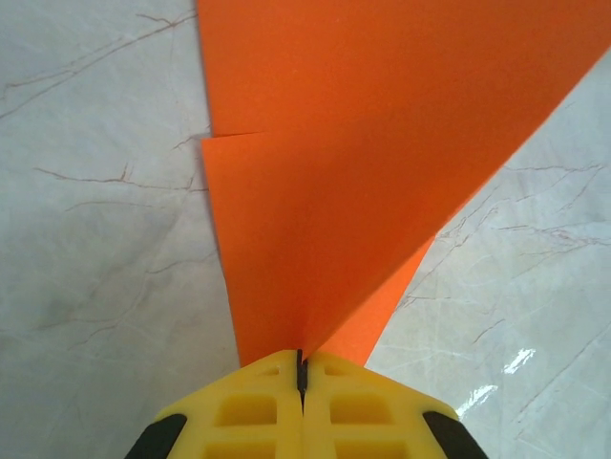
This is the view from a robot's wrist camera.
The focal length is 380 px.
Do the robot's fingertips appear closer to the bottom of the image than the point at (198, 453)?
No.
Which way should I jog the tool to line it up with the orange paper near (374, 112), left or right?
Looks like right.
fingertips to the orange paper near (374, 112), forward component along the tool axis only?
It's 5.1 centimeters.
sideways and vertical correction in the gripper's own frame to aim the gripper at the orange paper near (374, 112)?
It's 2.2 centimeters right and 5.5 centimeters up in the gripper's frame.
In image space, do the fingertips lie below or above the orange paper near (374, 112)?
The fingertips appear below the orange paper near (374, 112) in the image.
